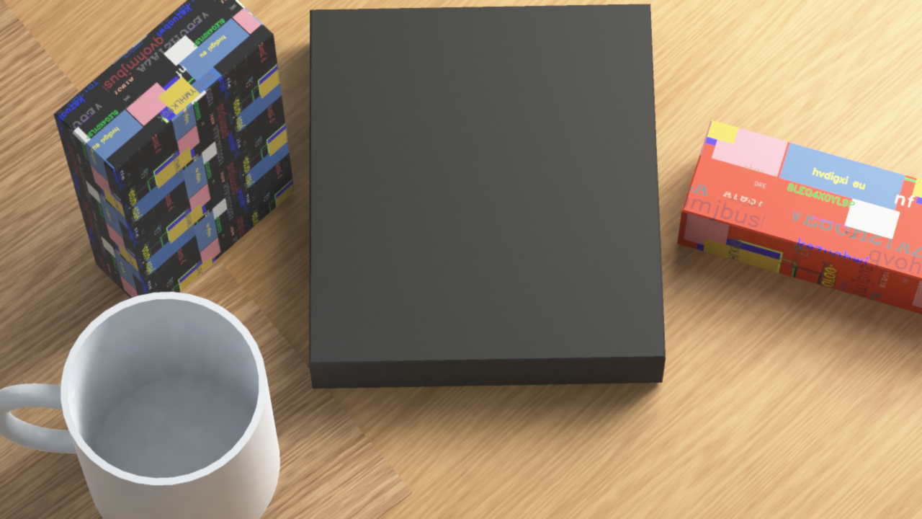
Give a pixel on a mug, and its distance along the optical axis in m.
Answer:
[161, 412], 1.438 m

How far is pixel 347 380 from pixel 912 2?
1.051 ft

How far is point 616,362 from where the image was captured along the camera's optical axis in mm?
1422

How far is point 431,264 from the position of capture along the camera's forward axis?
1434mm

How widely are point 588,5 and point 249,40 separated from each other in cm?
20.8

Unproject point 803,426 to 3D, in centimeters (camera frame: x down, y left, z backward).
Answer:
(7.3, -15.0, -143.9)

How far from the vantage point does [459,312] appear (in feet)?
4.677

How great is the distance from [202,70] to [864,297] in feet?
1.068

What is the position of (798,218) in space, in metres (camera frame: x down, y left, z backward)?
(-0.018, -0.147, -1.436)

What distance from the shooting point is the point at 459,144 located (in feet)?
4.778

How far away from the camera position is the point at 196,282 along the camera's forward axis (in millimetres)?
1466

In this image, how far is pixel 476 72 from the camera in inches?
57.87

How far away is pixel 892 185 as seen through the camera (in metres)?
1.442

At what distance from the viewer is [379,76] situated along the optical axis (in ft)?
4.822

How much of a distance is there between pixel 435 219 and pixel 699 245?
12.0cm
